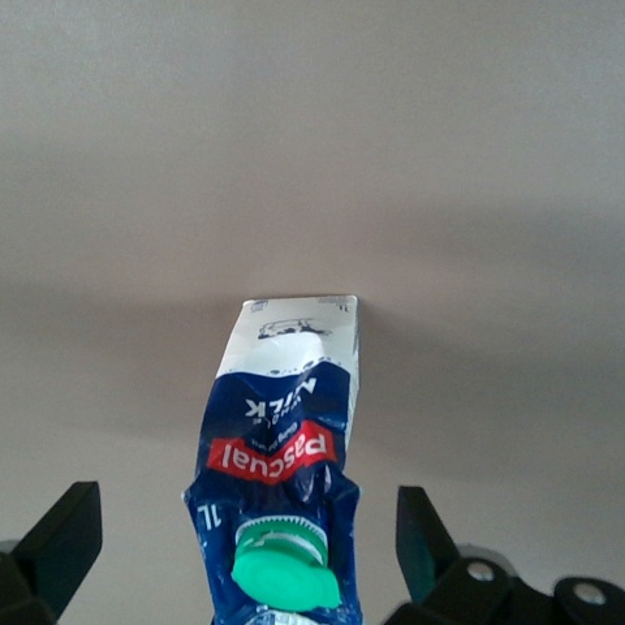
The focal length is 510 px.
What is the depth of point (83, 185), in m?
0.316
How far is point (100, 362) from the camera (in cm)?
36.3
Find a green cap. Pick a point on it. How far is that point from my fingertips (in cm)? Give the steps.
Where the fingertips would meet: pixel (253, 498), depth: about 16.4 cm
Green cap: pixel (281, 572), depth: about 15.3 cm
Ahead = object depth - fingertip depth = 15.3 - 16.4 = -1.1 cm
Right of the fingertips: about 0.9 cm
Down from the fingertips: about 1.9 cm
Total distance = sqrt(ahead^2 + right^2 + down^2) = sqrt((-1.1)^2 + 0.9^2 + 1.9^2) = 2.4 cm
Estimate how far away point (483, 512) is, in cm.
38.2
